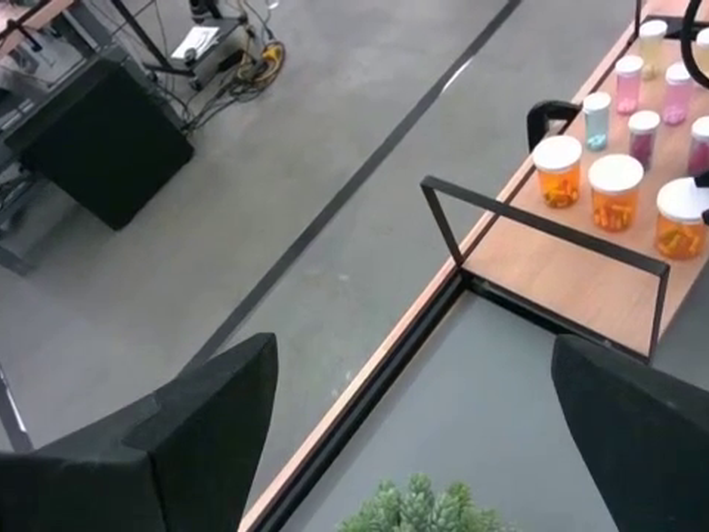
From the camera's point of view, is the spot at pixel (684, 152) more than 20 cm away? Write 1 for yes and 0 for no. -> 1
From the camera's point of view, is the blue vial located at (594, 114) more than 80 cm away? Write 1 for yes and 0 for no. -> 0
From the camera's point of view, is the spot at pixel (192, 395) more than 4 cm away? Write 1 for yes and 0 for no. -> 1
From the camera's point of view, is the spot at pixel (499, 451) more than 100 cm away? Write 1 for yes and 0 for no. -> 0
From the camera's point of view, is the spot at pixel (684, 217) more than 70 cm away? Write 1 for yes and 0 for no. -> 0
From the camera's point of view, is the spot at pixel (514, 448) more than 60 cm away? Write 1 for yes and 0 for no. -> 0
